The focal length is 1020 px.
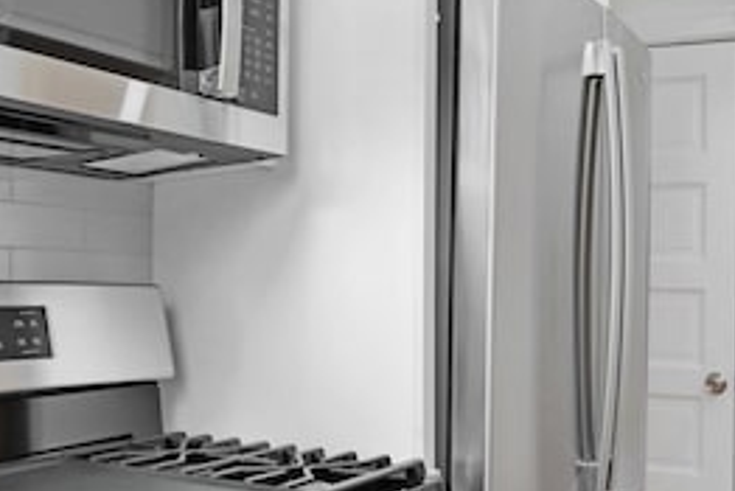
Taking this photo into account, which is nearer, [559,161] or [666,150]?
[559,161]

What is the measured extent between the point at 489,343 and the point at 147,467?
20.7 inches

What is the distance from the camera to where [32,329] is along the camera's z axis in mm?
1599

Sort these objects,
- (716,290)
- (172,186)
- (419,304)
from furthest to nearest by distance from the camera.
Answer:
1. (716,290)
2. (172,186)
3. (419,304)

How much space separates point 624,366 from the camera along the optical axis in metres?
1.96

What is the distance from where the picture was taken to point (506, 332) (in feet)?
5.16

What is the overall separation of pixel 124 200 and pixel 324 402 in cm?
53

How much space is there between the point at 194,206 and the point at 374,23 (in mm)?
472

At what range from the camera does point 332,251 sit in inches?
64.2

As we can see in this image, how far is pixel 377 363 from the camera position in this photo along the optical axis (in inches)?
61.9

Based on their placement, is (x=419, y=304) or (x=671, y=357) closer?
(x=419, y=304)

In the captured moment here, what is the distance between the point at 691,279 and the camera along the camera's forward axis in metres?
3.19

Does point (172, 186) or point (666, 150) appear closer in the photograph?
point (172, 186)

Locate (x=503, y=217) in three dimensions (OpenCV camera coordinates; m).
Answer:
(0.21, -0.04, 1.57)

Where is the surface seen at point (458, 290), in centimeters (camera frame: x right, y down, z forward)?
(14, 7, 157)

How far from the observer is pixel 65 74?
127 cm

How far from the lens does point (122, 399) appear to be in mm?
1719

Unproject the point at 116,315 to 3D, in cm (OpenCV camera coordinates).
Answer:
(-40, 12, 172)

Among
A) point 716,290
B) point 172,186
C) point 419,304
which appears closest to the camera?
point 419,304

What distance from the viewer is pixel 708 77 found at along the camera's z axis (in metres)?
3.20

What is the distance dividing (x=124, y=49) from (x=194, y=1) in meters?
0.14

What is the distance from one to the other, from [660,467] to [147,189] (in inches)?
81.1

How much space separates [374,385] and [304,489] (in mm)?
275
